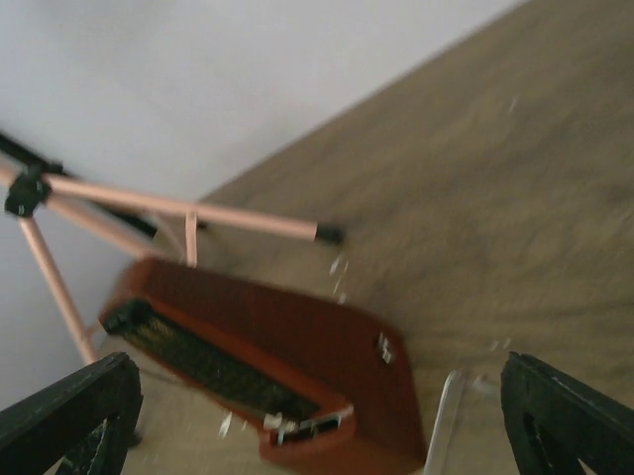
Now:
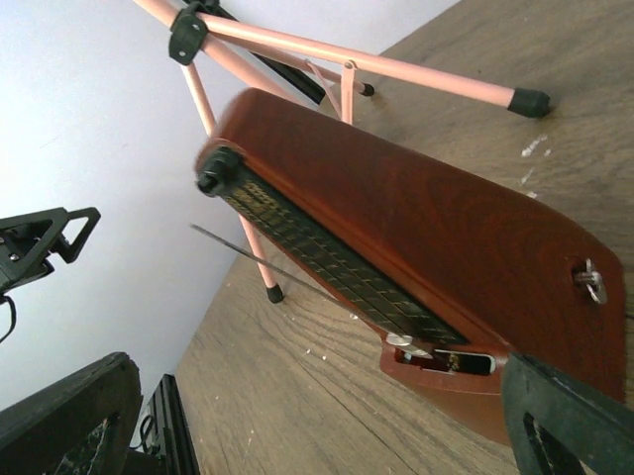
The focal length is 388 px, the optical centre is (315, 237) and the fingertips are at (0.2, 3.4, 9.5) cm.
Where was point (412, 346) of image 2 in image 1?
[283, 424]
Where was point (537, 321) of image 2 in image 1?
[360, 380]
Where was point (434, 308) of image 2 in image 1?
[294, 386]
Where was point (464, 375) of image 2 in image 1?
[322, 435]
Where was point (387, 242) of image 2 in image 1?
[256, 345]
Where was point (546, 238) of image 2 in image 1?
[354, 324]
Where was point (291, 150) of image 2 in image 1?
[184, 294]
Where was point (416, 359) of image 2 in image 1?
[287, 438]
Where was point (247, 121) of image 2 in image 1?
[150, 279]
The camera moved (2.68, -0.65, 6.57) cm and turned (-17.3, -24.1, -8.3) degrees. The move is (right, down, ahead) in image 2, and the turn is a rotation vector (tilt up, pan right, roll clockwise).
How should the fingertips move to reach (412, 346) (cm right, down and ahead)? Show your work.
Match in image 1: (283, 424)
Lens distortion: small
With the camera's turn undone = (283, 424) rotated by (17.3, 24.1, 8.3) degrees = (430, 304)
Shift in y = 304 − 346 = -42 px
Pixels from centre = 304 − 237 = 67 px
Depth = (focal length × move down − pixels from centre × move ahead) ÷ shift = (388 × (-0.65) − 67 × 6.57) ÷ (-42) = (-252.2 − 440.19) ÷ (-42) = -692.39 ÷ (-42) = 16.5 cm
Right of the camera = (x − centre x) × depth ÷ focal length = (412 − 315) × 16.5 ÷ 388 = 4.1 cm
Down from the camera = (y − centre y) × depth ÷ focal length = (346 − 237) × 16.5 ÷ 388 = 4.6 cm
From the fingertips = (right, down, depth) − fingertips = (4.1, 4.6, 16.5) − (0.2, 3.4, 9.5) = (3.9, 1.2, 7.0) cm
If I closed now, would that point be between the fingertips? no
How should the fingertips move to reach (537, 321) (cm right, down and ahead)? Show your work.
Match in image 1: (360, 380)
Lens distortion: small
With the camera's turn undone = (360, 380) rotated by (17.3, 24.1, 8.3) degrees = (520, 284)
Shift in y = 284 − 321 = -37 px
Pixels from centre = 284 − 237 = 47 px
Depth = (focal length × move down − pixels from centre × move ahead) ÷ shift = (388 × (-0.65) − 47 × 6.57) ÷ (-37) = (-252.2 − 308.79) ÷ (-37) = -560.99 ÷ (-37) = 15.2 cm
Right of the camera = (x − centre x) × depth ÷ focal length = (537 − 315) × 15.2 ÷ 388 = 8.7 cm
Down from the camera = (y − centre y) × depth ÷ focal length = (321 − 237) × 15.2 ÷ 388 = 3.3 cm
From the fingertips = (right, down, depth) − fingertips = (8.7, 3.3, 15.2) − (0.2, 3.4, 9.5) = (8.5, -0.1, 5.7) cm
If I closed now, would that point be between the fingertips? no
